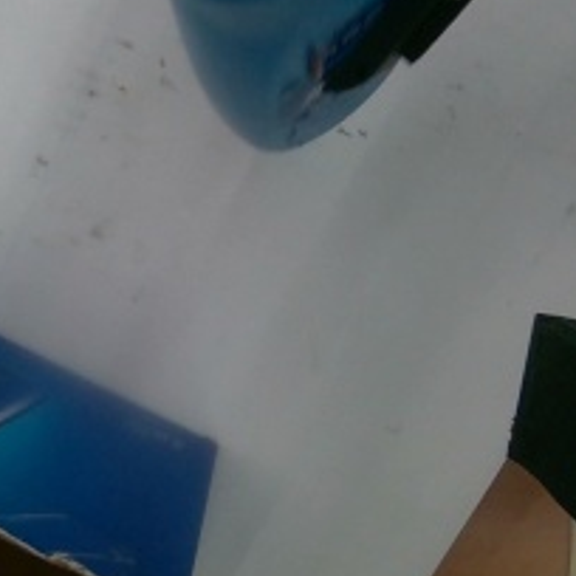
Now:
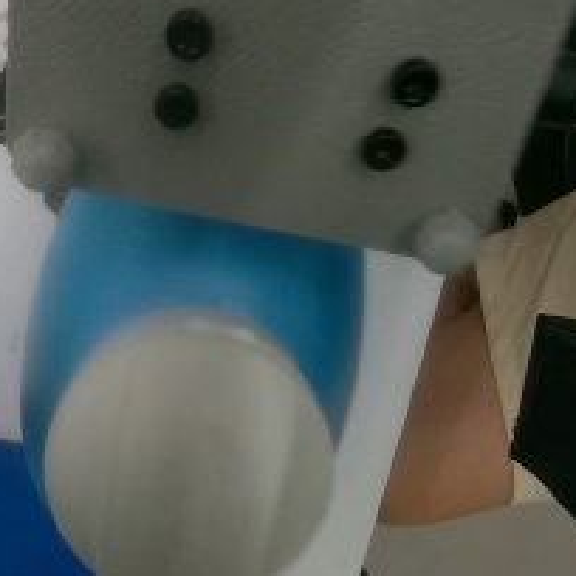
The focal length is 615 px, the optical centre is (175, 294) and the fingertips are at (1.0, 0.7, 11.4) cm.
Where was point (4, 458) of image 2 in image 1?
[100, 408]
